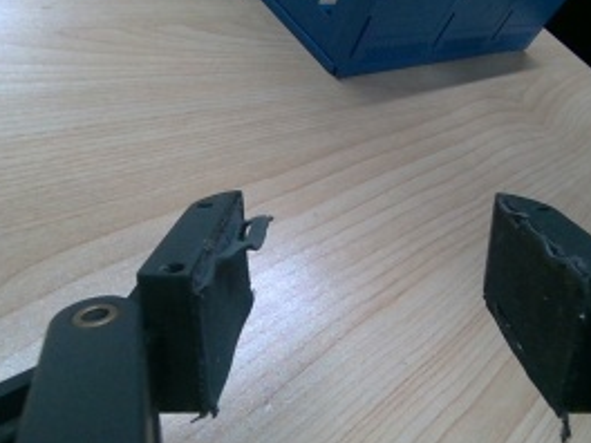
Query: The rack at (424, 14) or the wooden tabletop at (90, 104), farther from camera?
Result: rack
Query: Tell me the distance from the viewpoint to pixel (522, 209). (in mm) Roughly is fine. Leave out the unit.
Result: 94
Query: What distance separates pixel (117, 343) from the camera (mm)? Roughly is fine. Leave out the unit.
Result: 69
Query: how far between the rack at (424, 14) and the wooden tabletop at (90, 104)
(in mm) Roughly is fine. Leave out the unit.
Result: 192
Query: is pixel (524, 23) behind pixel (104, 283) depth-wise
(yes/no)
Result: yes
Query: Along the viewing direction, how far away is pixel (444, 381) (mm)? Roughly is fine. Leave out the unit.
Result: 178
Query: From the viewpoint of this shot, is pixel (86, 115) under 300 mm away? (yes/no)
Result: yes
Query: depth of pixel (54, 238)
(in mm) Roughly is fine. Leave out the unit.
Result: 163
